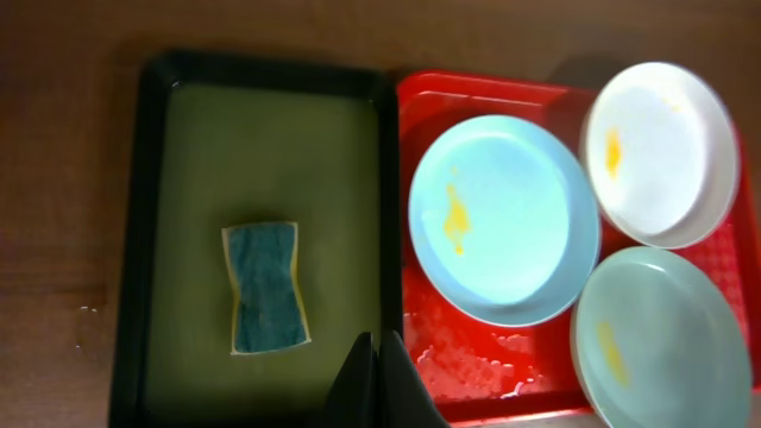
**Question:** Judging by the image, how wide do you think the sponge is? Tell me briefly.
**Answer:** 0.044 m wide.

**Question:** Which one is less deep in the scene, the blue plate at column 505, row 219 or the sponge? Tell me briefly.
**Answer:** The sponge is nearer the lens.

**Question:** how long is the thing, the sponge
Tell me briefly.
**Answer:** My estimate is 0.089 m.

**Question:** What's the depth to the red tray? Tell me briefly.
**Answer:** About 0.336 m.

